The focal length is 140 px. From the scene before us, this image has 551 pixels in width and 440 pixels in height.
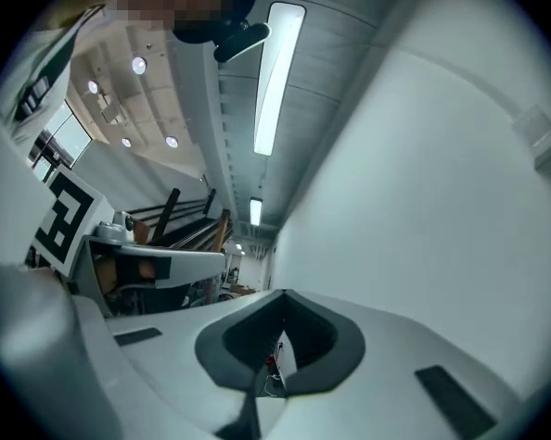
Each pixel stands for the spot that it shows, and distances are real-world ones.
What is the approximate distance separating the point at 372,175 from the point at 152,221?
3.555 metres

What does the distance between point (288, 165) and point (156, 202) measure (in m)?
2.805

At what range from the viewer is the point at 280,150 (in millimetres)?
1660

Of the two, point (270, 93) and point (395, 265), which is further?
point (270, 93)

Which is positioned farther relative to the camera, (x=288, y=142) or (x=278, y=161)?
(x=278, y=161)

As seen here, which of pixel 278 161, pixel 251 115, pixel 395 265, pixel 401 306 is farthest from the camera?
pixel 278 161

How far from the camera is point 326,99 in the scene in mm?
986

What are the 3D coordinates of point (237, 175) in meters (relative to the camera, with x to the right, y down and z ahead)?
(-0.653, -0.749, 2.271)

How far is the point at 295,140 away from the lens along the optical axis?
148.1cm

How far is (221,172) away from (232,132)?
60.9 centimetres

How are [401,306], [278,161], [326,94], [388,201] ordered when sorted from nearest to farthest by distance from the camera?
[401,306] → [388,201] → [326,94] → [278,161]

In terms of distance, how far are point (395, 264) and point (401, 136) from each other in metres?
0.462

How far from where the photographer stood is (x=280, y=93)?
2.509 ft

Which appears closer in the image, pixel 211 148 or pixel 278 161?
pixel 211 148

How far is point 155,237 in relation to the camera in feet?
8.162

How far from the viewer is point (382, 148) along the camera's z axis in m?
0.468

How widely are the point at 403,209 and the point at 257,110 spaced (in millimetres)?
1131

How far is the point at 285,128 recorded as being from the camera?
53.52 inches

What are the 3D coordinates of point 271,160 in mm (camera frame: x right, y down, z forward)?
(-62, -822, 1854)

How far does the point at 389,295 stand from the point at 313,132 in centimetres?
156.0

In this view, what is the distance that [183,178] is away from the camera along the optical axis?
10.957ft

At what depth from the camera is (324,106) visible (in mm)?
1048

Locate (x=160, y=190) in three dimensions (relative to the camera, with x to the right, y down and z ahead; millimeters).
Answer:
(-2499, -632, 2537)
